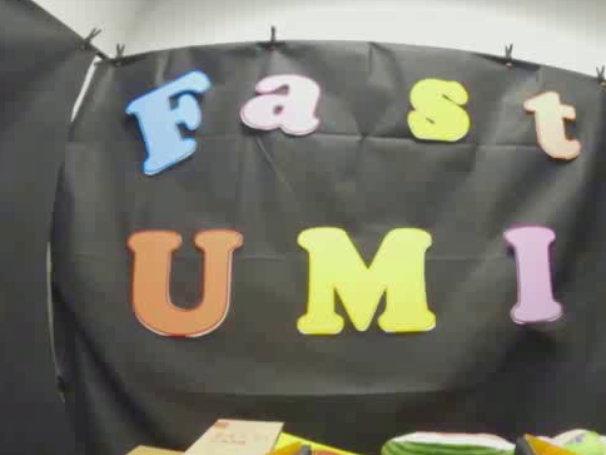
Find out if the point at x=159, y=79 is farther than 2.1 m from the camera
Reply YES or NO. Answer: NO
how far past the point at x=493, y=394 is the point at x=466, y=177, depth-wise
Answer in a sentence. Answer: With the point at x=493, y=394 set to zero depth, the point at x=466, y=177 sits at 0.20 m.
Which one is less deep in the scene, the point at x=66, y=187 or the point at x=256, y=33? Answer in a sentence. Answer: Between the point at x=66, y=187 and the point at x=256, y=33, the one that comes first in depth is the point at x=66, y=187.
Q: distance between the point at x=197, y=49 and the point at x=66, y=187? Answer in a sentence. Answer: The point at x=66, y=187 lies at a distance from the point at x=197, y=49 of about 0.69 m.
